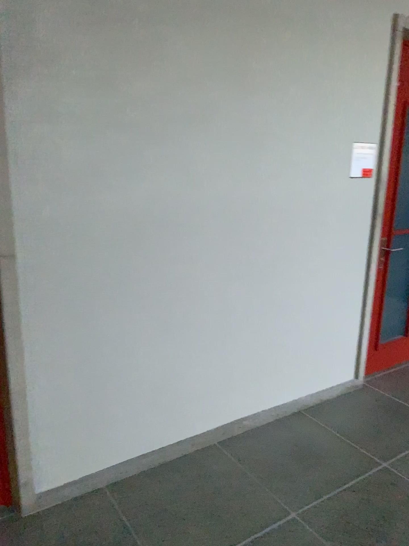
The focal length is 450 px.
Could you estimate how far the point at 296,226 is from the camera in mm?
2689

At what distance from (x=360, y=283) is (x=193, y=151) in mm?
1620

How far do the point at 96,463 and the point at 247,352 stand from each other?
3.35ft

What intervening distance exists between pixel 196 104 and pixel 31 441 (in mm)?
1731

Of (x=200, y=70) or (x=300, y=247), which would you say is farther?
(x=300, y=247)

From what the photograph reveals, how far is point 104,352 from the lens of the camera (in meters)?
2.16

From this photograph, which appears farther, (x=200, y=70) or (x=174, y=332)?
(x=174, y=332)

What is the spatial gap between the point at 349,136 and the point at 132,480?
2.31 m

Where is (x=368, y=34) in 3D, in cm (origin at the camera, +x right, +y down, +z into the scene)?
(98, -138, 268)

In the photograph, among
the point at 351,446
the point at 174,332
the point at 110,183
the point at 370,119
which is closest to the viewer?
the point at 110,183

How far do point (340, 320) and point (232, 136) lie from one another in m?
1.53

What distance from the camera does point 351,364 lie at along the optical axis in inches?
130

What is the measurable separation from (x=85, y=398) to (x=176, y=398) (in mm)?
532

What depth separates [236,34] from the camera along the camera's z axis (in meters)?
2.19

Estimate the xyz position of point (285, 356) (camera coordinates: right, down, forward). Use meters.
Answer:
(0.52, 0.57, 2.88)

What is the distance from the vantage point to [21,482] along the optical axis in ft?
6.72

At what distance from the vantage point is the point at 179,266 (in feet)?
7.54

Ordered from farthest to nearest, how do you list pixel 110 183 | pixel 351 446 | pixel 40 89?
pixel 351 446, pixel 110 183, pixel 40 89

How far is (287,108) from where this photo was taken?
8.09 feet

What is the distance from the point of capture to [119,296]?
2141 millimetres

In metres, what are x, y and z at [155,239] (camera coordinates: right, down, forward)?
(-0.23, -0.14, 2.19)

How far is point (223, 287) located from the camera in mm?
2486
